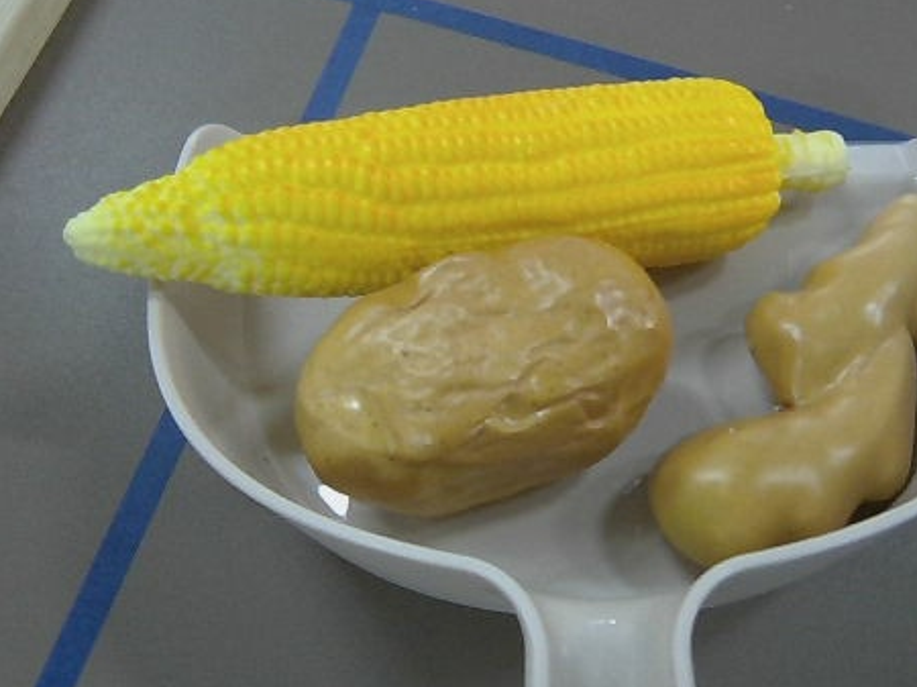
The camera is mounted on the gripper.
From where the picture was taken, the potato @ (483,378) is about 20.3 centimetres away.
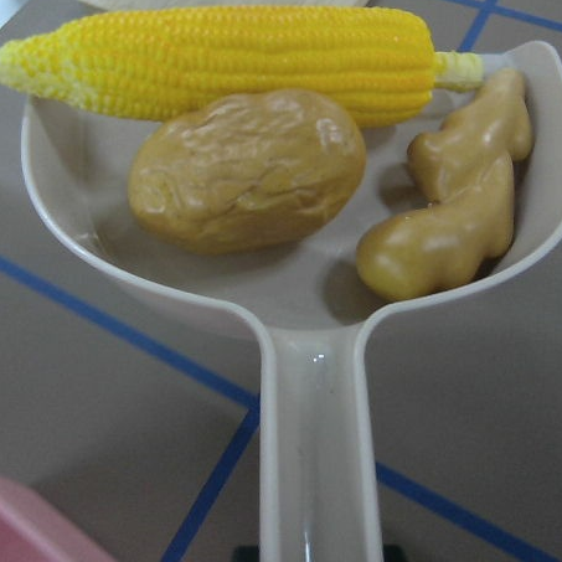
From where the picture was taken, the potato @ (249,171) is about 19.1 centimetres away.
